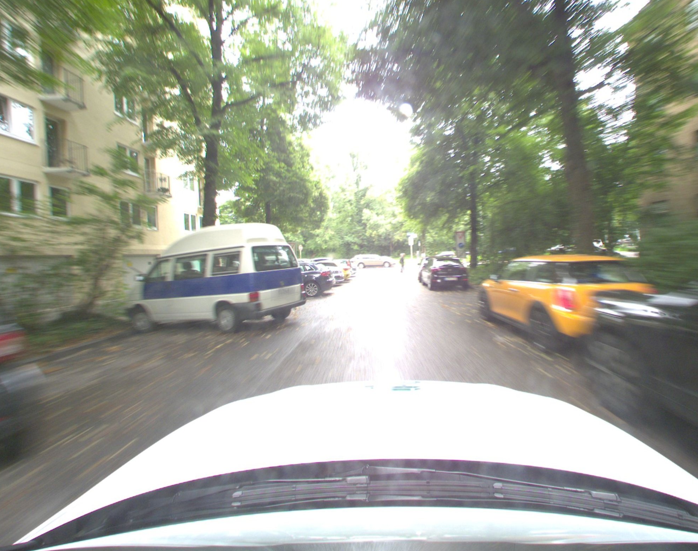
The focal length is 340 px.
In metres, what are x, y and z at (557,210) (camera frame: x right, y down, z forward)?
(8.85, -2.68, 13.40)

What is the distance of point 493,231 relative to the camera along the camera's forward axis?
14723mm

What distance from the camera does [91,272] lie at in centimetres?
894

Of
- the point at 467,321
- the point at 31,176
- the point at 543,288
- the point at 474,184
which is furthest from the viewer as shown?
the point at 474,184

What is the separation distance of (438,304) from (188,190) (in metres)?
24.8

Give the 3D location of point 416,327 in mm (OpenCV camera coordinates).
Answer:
(1389, 1034, 6858)

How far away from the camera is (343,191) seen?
69893 mm

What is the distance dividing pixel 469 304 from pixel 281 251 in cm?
541

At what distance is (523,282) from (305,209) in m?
16.4

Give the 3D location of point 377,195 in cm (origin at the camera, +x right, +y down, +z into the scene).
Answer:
(645, -1748, 7445)

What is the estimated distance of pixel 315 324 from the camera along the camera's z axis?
25.6 feet

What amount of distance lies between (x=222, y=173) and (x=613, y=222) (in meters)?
16.7

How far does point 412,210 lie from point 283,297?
13.5 meters

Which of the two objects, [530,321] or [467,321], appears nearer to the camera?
[530,321]

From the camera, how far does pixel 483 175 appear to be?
19771 millimetres

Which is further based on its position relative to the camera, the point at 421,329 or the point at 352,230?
the point at 352,230

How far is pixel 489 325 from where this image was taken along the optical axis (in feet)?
22.3

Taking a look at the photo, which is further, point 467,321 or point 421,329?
point 467,321

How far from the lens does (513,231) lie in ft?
47.4

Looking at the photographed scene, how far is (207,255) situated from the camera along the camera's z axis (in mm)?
8054

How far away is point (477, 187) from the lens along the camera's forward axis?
19685mm

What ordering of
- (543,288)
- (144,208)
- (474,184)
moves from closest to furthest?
(543,288), (144,208), (474,184)

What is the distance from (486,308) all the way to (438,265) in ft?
23.4
